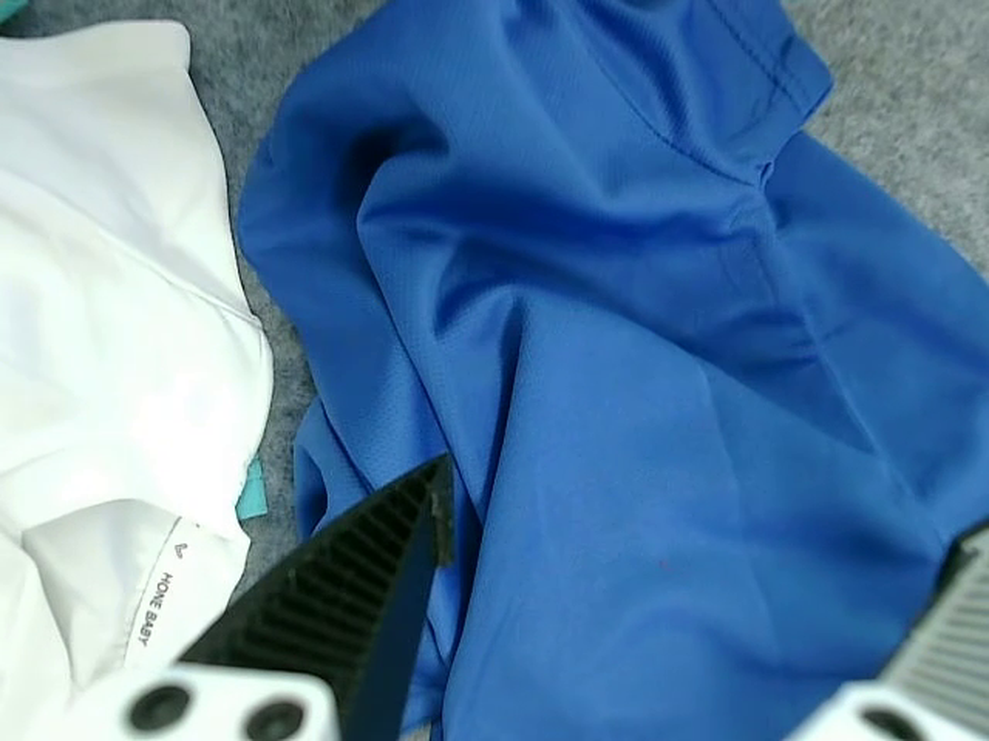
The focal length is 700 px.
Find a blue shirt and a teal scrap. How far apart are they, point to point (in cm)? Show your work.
Blue shirt: at (649, 355), depth ≈ 22.3 cm
Teal scrap: at (249, 491), depth ≈ 23.1 cm
Offset across the image ≈ 13.7 cm
Depth offset = 23.1 - 22.3 = 0.8 cm
Straight-line distance = sqrt(offset across the image^2 + depth offset^2) = sqrt(13.7^2 + 0.8^2) = 13.7 cm
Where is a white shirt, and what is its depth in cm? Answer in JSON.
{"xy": [108, 309], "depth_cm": 20.3}
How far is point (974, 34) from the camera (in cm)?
20.0
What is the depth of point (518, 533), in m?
0.221
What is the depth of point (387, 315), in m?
0.217
